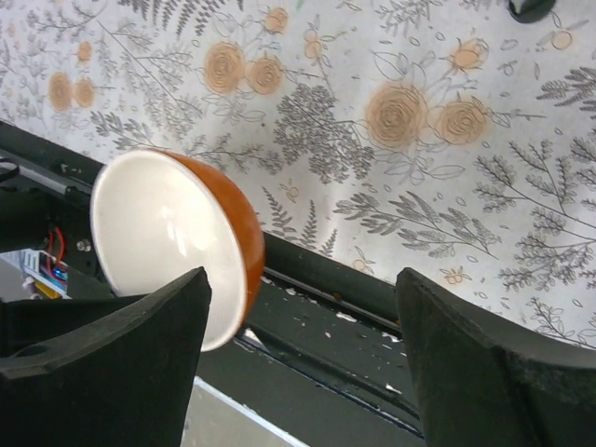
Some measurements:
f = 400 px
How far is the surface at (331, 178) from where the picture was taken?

28.9 centimeters.

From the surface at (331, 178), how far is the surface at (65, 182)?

32.0 centimeters.

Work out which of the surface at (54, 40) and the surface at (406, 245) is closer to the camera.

The surface at (406, 245).

